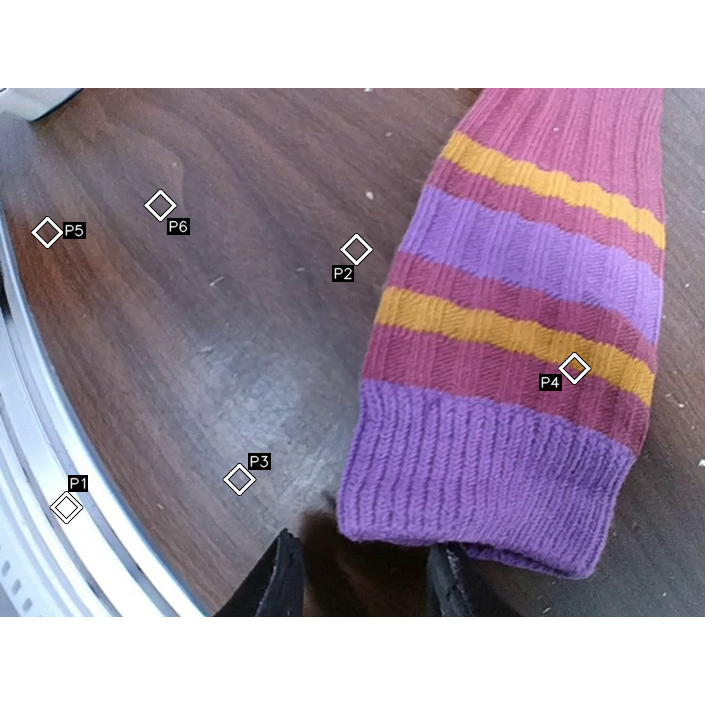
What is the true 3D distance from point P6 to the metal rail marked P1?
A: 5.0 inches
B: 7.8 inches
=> A: 5.0 inches
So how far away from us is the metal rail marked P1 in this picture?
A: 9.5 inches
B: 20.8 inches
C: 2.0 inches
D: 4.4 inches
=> D: 4.4 inches
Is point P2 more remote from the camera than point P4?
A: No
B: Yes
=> B: Yes
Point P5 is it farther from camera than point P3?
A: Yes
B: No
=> A: Yes
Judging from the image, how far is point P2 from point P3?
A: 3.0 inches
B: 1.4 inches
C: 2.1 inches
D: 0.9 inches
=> A: 3.0 inches
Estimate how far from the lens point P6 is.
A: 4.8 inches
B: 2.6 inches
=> A: 4.8 inches
